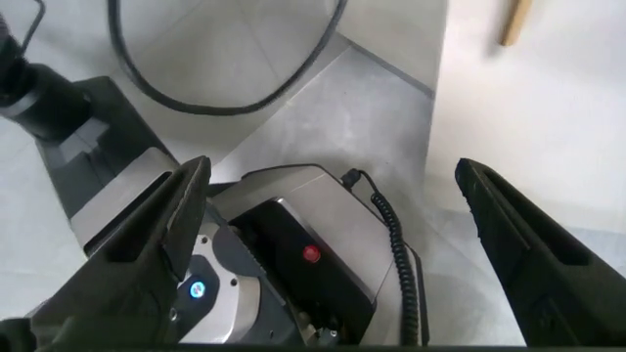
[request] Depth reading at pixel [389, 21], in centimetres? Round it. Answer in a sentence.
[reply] In camera coordinates, pixel [389, 21] has a depth of 67 centimeters.
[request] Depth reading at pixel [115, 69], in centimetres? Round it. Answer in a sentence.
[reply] In camera coordinates, pixel [115, 69] has a depth of 60 centimeters.
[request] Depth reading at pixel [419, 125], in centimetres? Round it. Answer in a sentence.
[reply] In camera coordinates, pixel [419, 125] has a depth of 83 centimeters.
